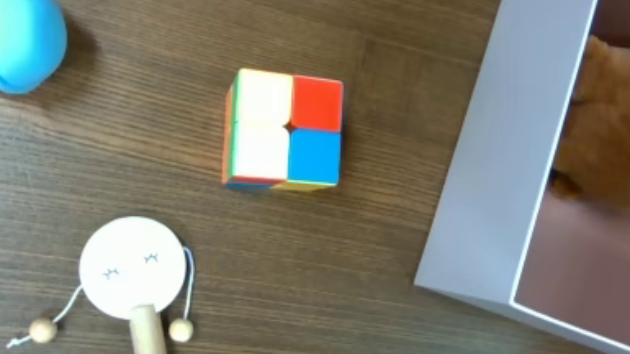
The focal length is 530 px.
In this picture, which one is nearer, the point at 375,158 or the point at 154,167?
the point at 154,167

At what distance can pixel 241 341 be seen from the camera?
28.1 cm

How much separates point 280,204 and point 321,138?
2.32 inches

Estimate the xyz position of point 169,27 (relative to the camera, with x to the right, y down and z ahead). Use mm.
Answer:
(-77, -79, 287)

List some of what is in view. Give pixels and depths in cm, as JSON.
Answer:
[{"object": "container", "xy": [501, 148], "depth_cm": 27.7}, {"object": "coloured cube", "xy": [285, 130], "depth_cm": 24.6}, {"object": "wooden rattle drum", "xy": [136, 271], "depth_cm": 26.1}]

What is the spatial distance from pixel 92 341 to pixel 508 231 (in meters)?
0.209

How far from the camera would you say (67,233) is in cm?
26.4

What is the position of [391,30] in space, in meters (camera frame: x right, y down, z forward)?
(0.046, -0.088, 0.322)

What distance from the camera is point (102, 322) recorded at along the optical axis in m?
0.264

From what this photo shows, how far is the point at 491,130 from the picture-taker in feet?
0.967

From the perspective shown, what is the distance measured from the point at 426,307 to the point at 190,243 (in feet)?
0.464

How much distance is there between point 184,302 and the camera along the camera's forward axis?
0.902 feet

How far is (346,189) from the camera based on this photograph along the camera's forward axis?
0.998 feet

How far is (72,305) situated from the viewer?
0.858 feet

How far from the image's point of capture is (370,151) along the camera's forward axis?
0.310 m

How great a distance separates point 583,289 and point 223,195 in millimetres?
239

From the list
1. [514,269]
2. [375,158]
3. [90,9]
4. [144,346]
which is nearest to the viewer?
[514,269]

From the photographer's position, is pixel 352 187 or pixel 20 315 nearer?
pixel 20 315
